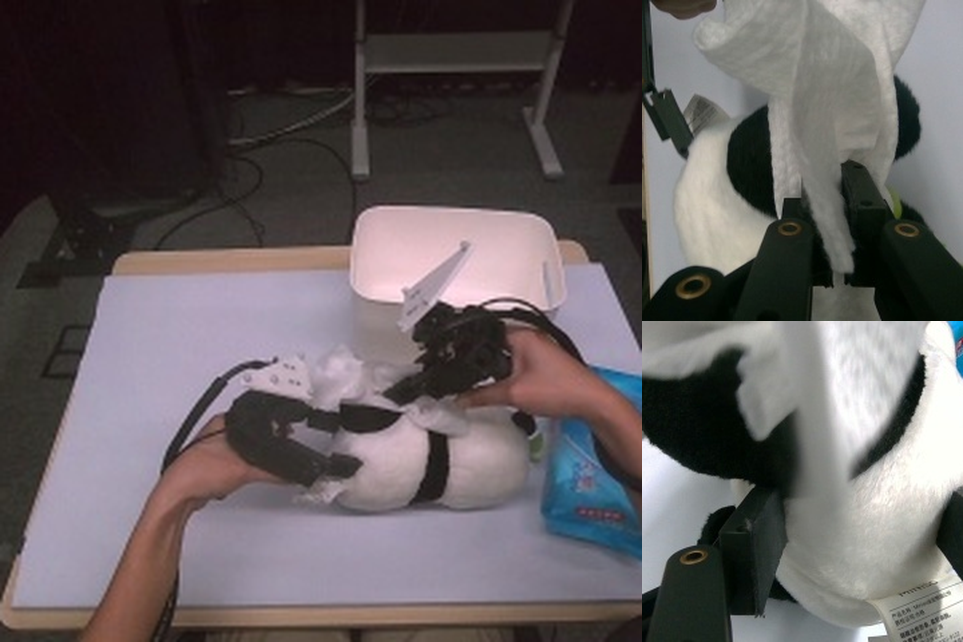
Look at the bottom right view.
Query: Find the depth of the sewn label seen at (927, 616). Use centimetres.
Result: 8.8
Query: How far does the camera sit from the spot at pixel (770, 346)? Use centimetres.
Result: 8.2
Query: How far from the camera would you say the spot at pixel (962, 506) is? Use centimetres.
Result: 8.2
Query: Camera distance of the spot at pixel (784, 476)? Use centimetres.
Result: 8.3
